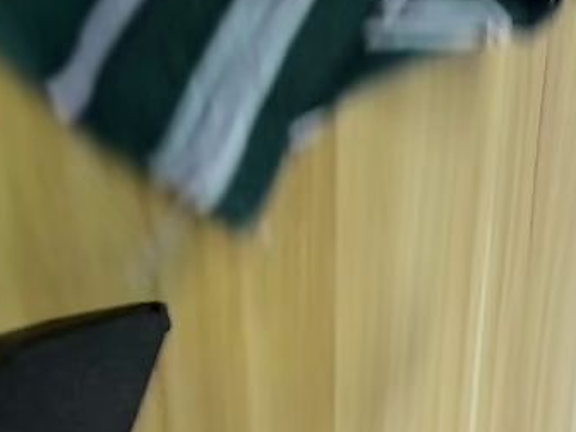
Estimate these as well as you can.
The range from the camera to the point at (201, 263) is 12 cm.
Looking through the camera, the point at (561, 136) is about 23 cm away.
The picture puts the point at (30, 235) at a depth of 10 cm.
